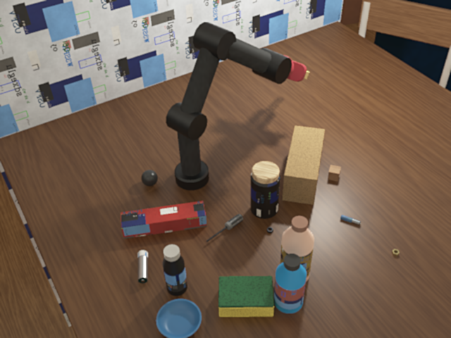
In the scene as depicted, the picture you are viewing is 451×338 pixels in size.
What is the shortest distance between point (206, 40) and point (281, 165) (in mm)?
388

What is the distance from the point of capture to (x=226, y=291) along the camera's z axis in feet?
3.360

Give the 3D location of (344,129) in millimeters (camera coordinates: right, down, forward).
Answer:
(319, -105, 1426)

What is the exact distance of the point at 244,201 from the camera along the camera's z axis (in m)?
1.246

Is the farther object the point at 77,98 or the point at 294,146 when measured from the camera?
the point at 77,98

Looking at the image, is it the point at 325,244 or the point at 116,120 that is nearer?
the point at 325,244

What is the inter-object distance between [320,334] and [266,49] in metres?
0.619

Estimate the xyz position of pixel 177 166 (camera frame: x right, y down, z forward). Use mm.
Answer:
(-117, -6, 1288)

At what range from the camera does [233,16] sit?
63.29 inches

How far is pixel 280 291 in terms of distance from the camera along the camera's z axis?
0.994m

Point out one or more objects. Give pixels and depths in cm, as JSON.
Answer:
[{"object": "cube", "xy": [334, 172], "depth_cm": 127.2}, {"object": "screwdriver", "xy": [230, 224], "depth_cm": 117.5}]

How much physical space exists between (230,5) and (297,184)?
2.163 ft

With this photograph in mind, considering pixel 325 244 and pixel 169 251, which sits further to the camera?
pixel 325 244

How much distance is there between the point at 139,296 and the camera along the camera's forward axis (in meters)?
1.067

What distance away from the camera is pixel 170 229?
3.867 ft

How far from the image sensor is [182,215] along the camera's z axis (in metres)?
1.169

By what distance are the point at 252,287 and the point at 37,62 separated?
0.808 meters

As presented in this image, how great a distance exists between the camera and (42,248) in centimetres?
116.1
